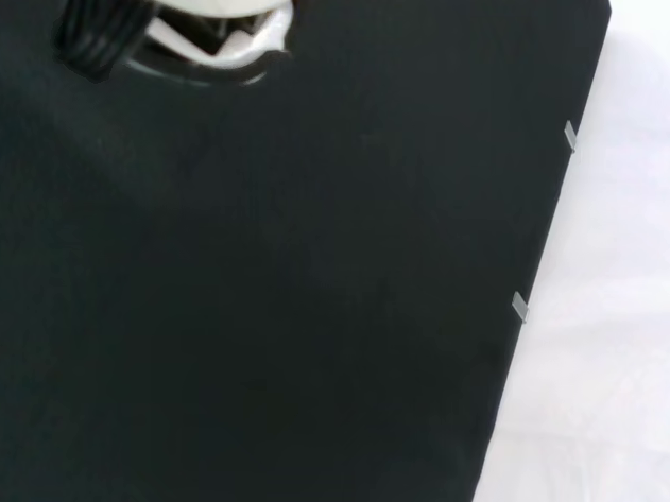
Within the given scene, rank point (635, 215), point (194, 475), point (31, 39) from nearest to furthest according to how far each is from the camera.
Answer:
point (31, 39) → point (194, 475) → point (635, 215)

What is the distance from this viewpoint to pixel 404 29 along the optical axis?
1.853 ft

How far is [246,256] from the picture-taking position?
43.2 centimetres

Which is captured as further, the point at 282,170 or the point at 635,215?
the point at 635,215

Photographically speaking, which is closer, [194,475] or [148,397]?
[148,397]

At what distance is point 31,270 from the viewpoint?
320mm

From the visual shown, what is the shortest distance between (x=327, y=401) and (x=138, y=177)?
238 millimetres

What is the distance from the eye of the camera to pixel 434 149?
61.8 cm

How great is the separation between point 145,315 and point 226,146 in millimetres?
118

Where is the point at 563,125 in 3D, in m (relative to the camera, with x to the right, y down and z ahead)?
(0.309, -0.170, 0.882)

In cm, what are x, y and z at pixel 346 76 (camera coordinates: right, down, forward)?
(0.9, -13.6, 50.6)

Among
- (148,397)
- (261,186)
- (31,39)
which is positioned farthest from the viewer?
(261,186)

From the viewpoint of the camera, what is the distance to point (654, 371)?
720 mm

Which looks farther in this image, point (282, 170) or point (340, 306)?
point (340, 306)

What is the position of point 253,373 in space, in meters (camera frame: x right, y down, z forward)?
(-0.056, 0.083, 0.442)

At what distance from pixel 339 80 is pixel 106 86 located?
202mm

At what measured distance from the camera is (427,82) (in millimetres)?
599

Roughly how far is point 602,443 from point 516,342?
5.77 inches

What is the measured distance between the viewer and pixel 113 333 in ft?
1.171

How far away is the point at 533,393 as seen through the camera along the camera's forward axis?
2.515 ft

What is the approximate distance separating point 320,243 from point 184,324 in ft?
0.443

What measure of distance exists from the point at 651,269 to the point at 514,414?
241 mm

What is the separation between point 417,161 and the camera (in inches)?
23.42
